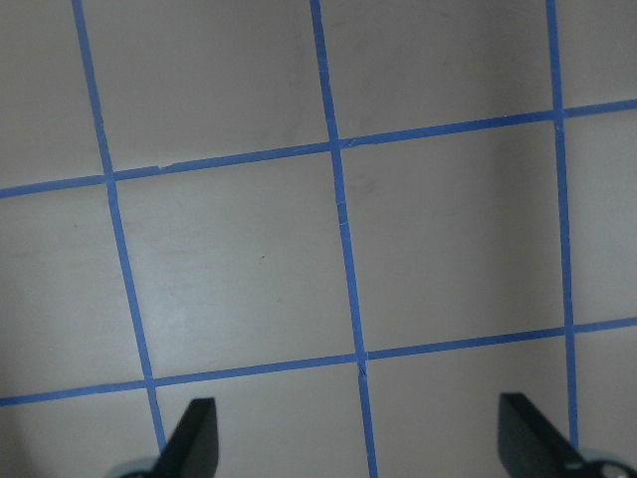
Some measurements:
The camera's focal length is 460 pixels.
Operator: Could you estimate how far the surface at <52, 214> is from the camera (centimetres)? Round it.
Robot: The depth is 50 cm.
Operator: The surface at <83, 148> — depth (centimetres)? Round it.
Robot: I'd estimate 49 cm.
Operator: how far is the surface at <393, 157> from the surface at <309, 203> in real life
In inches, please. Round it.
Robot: 4 in
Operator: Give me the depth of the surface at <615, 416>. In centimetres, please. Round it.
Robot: The depth is 53 cm.
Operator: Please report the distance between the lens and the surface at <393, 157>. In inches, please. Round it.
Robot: The surface at <393, 157> sits about 19 in away.
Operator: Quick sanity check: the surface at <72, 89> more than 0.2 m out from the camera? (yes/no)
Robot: yes
